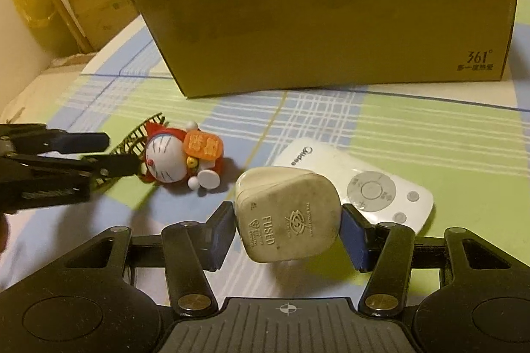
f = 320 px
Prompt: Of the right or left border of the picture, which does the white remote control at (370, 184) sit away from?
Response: left

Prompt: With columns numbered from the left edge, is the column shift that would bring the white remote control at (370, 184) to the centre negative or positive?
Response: negative

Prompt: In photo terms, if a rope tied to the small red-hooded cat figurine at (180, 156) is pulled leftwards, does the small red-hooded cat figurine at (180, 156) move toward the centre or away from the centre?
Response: away from the centre

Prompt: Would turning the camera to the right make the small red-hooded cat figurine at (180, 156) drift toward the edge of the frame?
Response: yes

